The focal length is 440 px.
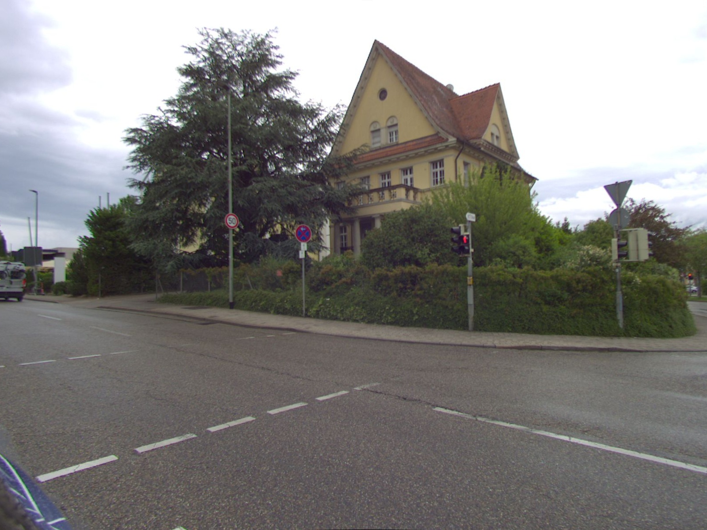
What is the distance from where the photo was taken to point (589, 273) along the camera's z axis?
12.2 meters

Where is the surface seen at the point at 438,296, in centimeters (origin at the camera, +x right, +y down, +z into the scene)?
(246, 89, 1271)

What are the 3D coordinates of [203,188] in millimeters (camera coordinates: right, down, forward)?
(-7129, -3536, 21197)

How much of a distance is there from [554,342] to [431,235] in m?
5.39

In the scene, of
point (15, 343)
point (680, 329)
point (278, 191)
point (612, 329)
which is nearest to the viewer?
point (15, 343)

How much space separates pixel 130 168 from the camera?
2412 centimetres

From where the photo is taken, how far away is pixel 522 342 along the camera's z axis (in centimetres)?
1028

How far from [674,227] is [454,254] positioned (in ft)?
44.5

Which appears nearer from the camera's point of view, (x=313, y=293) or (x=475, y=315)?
(x=475, y=315)

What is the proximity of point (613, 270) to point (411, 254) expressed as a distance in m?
5.91

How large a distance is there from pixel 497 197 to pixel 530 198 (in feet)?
4.04

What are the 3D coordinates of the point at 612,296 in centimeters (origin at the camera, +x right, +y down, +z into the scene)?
(731, 86, 1219)

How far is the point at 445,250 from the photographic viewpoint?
14.3 metres

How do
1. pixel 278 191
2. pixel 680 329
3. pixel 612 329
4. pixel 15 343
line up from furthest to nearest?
1. pixel 278 191
2. pixel 680 329
3. pixel 612 329
4. pixel 15 343

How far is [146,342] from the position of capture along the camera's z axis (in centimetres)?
1010

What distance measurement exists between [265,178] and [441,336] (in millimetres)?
14578

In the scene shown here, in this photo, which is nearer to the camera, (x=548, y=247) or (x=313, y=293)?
(x=313, y=293)

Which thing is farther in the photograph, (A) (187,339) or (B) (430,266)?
(B) (430,266)

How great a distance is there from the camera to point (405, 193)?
2720 cm

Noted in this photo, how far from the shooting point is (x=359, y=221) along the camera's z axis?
94.3 feet

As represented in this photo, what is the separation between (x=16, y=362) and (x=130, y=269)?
24.6 meters

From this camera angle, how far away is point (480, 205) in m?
16.5

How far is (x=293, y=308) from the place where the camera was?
15.2 metres
